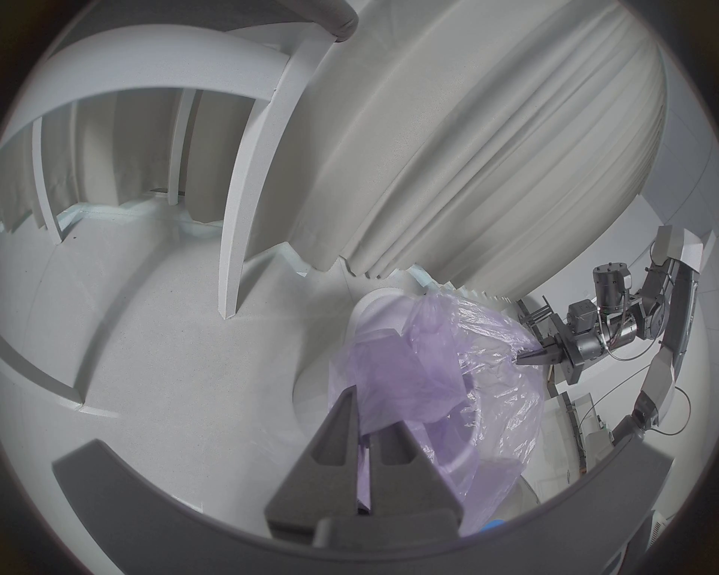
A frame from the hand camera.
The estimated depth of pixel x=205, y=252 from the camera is 37 cm.
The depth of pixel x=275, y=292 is 43 cm.
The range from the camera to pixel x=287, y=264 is 50 cm.
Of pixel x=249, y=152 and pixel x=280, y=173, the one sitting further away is pixel x=280, y=173.
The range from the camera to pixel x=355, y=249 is 55 cm.
